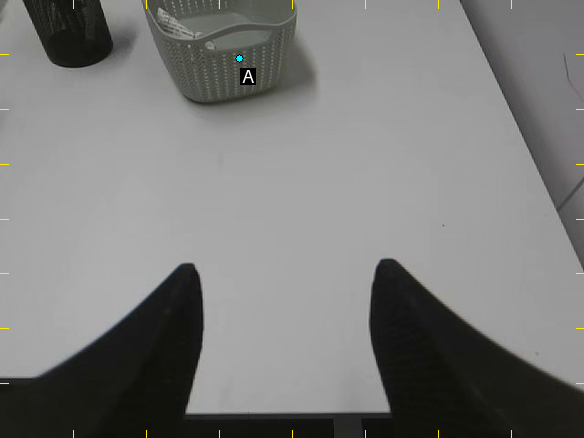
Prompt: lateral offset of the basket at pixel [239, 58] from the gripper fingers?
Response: Left: 1.7 inches.

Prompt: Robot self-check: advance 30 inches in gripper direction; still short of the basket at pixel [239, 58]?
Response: No.

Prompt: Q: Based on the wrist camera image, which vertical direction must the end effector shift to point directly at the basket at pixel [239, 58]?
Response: Up.

